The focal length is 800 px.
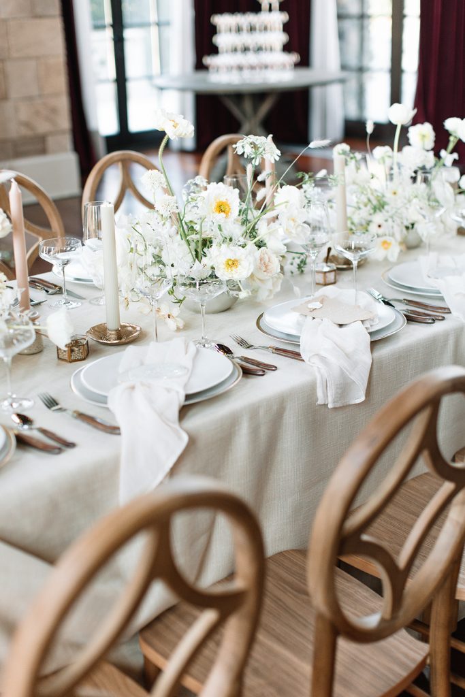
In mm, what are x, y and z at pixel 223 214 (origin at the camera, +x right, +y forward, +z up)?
(-18, 1625, 272)

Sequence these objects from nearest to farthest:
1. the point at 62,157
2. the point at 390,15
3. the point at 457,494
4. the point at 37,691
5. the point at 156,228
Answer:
the point at 37,691 → the point at 457,494 → the point at 156,228 → the point at 62,157 → the point at 390,15

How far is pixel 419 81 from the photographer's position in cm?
682

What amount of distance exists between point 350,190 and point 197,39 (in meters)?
5.80

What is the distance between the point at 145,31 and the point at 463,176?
6037mm

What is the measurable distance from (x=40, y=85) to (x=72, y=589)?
18.2ft

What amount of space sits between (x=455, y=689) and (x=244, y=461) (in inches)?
30.9

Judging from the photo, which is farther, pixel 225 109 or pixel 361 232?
pixel 225 109

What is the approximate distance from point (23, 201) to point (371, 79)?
3631 millimetres

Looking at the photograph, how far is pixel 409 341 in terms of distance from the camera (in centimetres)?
157

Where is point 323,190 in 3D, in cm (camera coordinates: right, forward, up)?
(24, 207, 41)

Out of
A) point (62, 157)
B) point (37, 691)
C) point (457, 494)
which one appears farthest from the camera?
point (62, 157)

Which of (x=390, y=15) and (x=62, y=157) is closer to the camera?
(x=62, y=157)

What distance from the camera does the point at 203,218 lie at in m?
1.66

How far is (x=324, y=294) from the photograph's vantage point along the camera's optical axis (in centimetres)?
175

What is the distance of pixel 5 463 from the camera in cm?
114

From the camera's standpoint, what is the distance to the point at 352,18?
7.46m

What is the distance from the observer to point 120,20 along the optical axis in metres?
7.21

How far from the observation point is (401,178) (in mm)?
2211

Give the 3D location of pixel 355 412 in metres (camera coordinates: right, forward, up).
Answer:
(0.23, 1.47, -0.12)

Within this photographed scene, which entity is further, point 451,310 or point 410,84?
point 410,84

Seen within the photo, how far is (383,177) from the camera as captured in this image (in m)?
2.23

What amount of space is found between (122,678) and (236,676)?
40 centimetres
